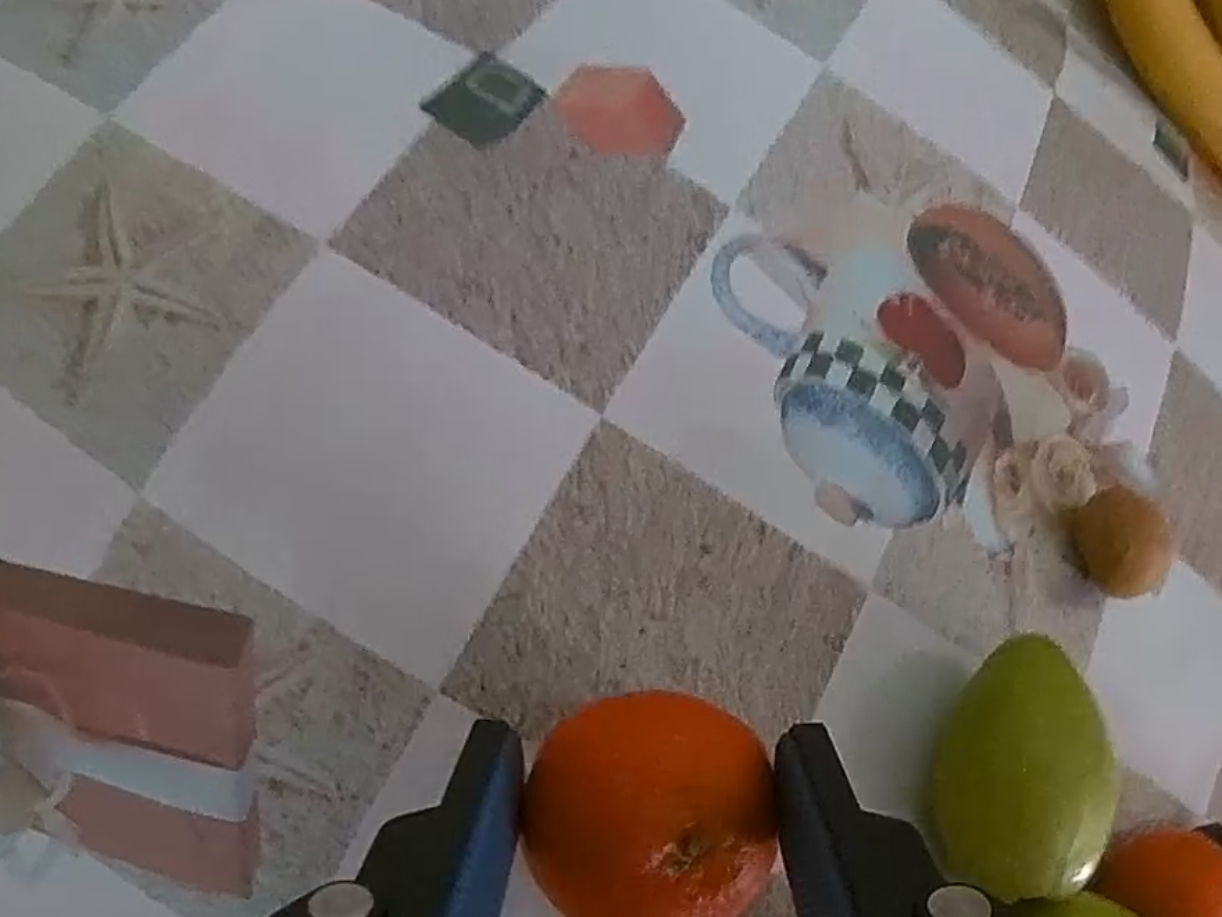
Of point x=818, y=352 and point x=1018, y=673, point x=818, y=352 is lower.
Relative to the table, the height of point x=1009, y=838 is 2.7 cm.
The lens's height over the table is 15.0 cm.
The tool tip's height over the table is 2.1 cm.
